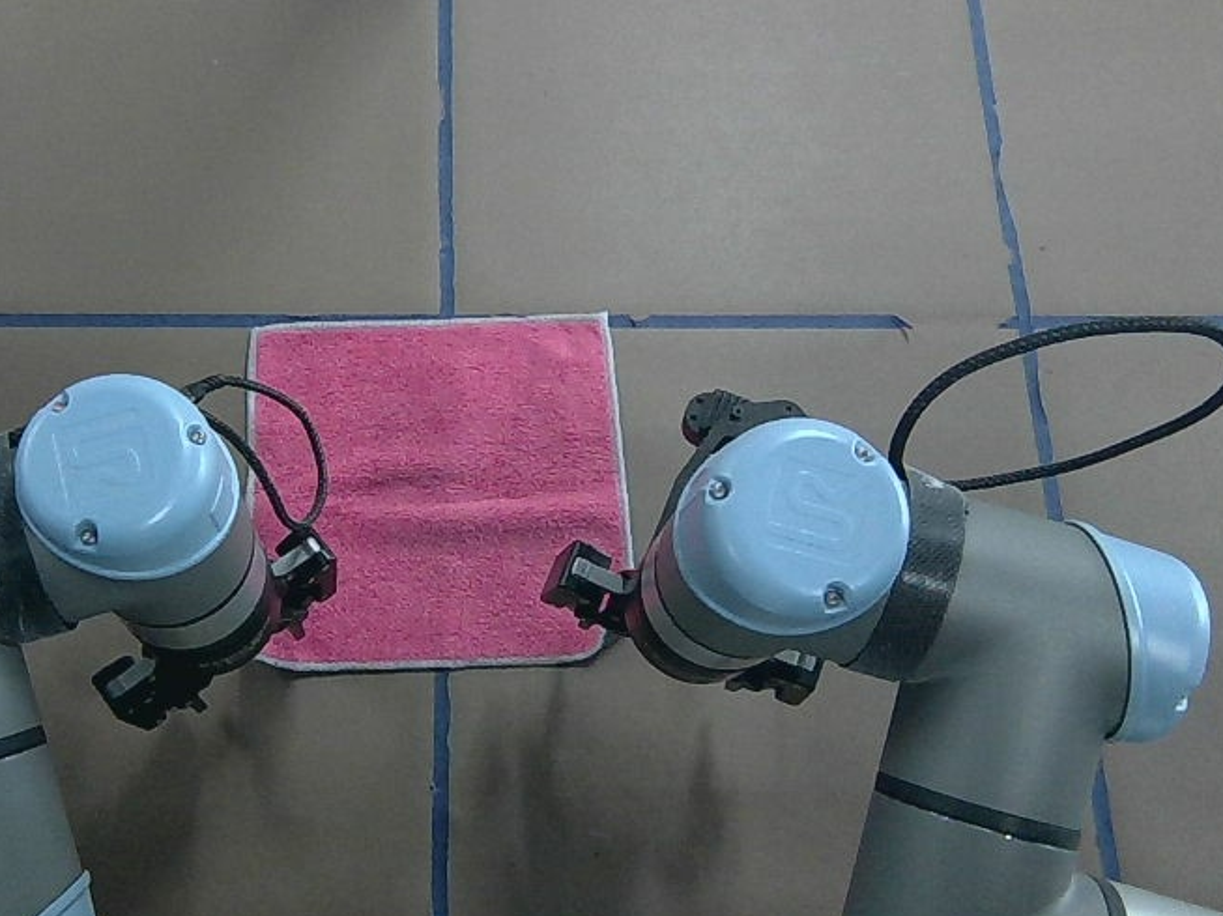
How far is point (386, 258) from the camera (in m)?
0.914
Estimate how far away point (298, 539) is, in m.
0.712
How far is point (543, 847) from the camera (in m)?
0.775
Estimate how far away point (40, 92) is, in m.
0.965
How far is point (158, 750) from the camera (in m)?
0.794
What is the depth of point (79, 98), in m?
0.964
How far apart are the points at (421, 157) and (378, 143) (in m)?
0.033
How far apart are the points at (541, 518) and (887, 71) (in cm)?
44.3
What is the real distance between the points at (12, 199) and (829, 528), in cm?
69.2
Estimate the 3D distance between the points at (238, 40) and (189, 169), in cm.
11.7
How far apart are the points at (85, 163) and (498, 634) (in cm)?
45.5
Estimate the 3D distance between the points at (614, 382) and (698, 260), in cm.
11.4
